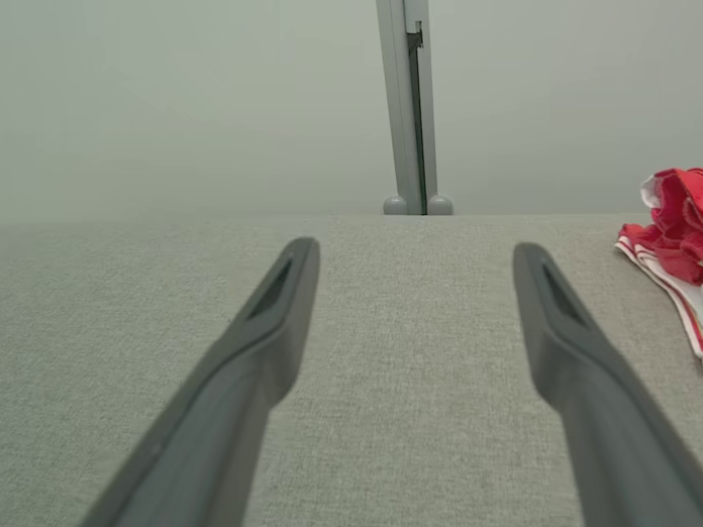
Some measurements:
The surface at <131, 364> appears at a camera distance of 0.34 m.
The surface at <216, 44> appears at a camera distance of 0.72 m.
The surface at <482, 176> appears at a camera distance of 0.72 m.
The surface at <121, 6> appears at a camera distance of 0.73 m.
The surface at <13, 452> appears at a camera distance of 0.30 m.
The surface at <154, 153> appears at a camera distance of 0.86 m.
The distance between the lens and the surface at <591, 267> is 0.36 m.
